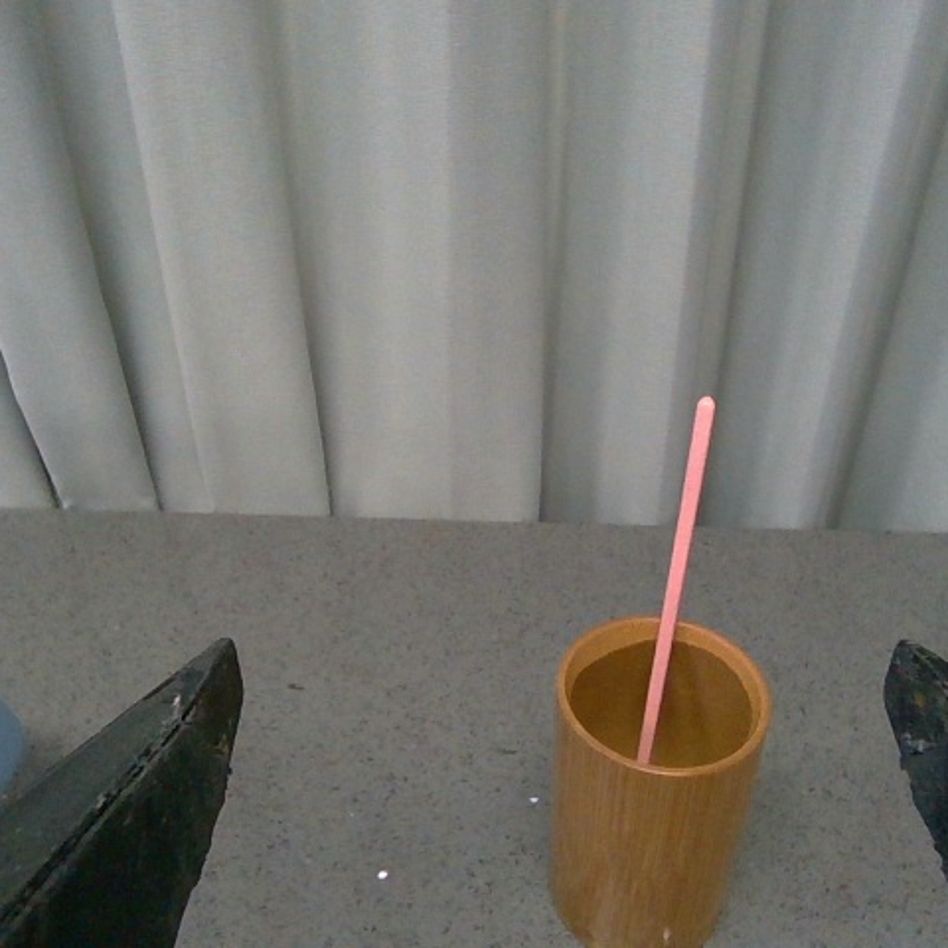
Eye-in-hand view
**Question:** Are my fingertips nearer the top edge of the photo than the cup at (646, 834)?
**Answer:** yes

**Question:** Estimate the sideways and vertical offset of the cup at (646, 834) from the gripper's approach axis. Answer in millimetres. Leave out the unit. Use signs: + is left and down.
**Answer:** [-52, 184]

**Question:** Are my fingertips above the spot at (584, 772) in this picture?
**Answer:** yes

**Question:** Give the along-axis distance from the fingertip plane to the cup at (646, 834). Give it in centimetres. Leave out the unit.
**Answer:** 10.8

